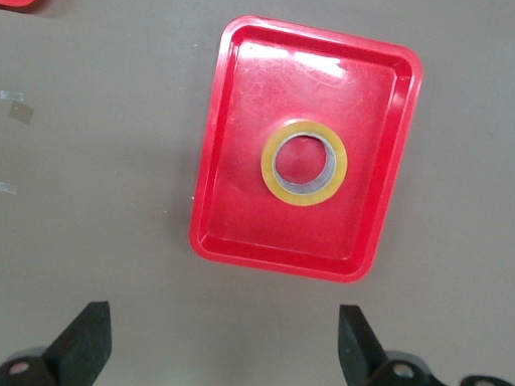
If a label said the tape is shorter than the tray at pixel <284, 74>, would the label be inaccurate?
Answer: no
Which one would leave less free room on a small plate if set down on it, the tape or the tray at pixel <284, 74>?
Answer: the tray
